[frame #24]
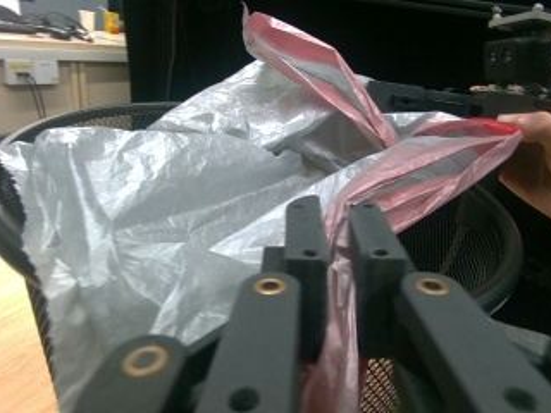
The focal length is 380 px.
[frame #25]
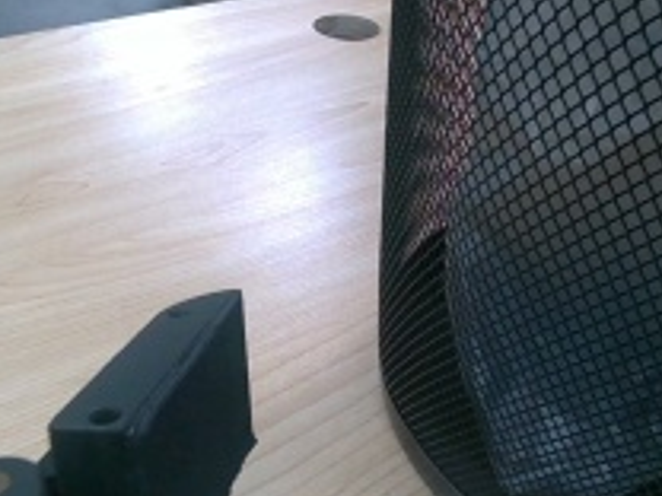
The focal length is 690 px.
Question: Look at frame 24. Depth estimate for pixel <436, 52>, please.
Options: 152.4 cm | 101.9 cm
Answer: 101.9 cm

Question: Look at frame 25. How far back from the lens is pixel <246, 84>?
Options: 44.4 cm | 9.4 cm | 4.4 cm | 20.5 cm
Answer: 44.4 cm

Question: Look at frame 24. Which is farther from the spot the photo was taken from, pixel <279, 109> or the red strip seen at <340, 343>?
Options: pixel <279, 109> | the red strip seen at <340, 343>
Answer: pixel <279, 109>

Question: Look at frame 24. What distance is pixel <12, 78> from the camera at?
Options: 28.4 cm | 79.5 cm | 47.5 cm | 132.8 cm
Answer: 132.8 cm

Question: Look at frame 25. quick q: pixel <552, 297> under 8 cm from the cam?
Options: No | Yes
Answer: No

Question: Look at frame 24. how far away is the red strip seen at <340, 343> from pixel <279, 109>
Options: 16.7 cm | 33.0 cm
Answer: 16.7 cm

